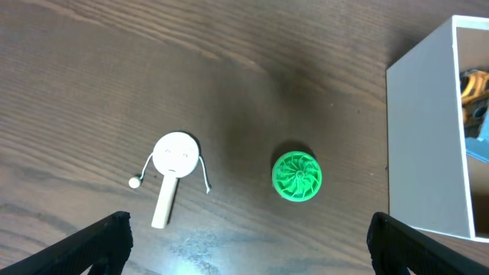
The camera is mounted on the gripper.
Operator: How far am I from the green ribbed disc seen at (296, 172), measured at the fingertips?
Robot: Roughly 0.167 m
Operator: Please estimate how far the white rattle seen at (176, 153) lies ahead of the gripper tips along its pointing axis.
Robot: Roughly 0.166 m
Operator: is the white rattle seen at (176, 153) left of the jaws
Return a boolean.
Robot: True
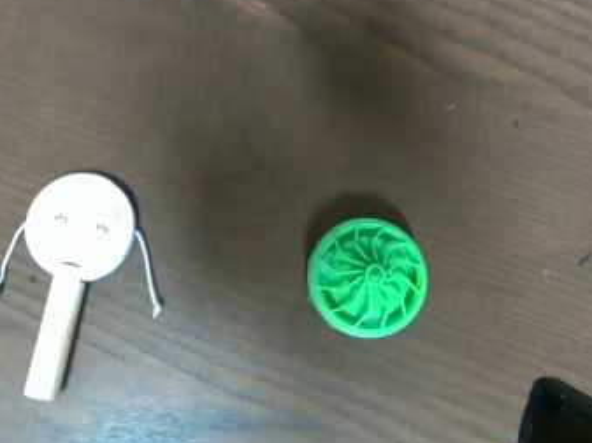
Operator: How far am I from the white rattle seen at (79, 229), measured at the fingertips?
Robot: Roughly 0.185 m
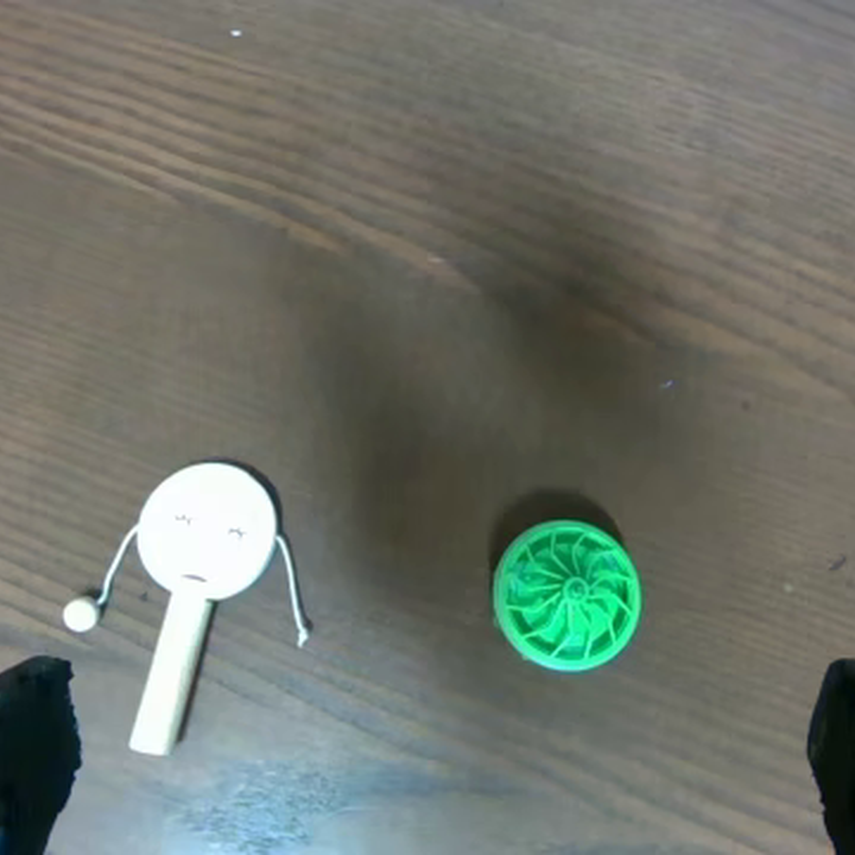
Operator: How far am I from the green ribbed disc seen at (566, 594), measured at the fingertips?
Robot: Roughly 0.178 m
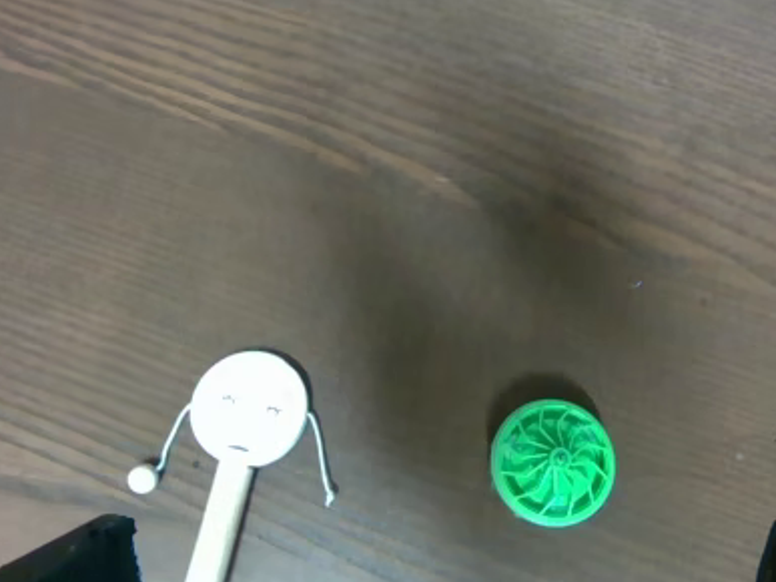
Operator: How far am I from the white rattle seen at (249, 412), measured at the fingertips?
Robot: Roughly 0.205 m
